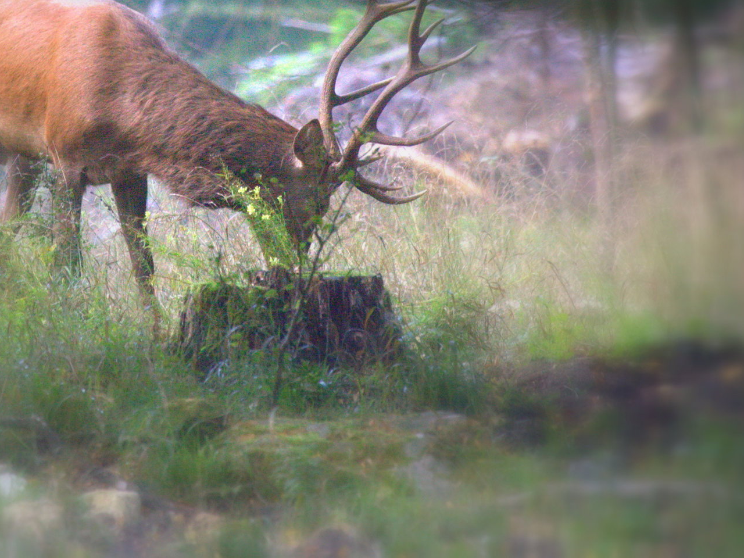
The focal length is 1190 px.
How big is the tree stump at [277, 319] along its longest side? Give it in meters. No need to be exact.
It measures roughly 0.71m.
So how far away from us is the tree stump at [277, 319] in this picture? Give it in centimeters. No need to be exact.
Approximately 394cm.
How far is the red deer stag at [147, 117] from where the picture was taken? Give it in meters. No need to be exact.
Looks like 4.46m.
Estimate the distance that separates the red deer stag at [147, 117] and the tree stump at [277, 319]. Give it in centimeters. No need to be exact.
My estimate is 103cm.
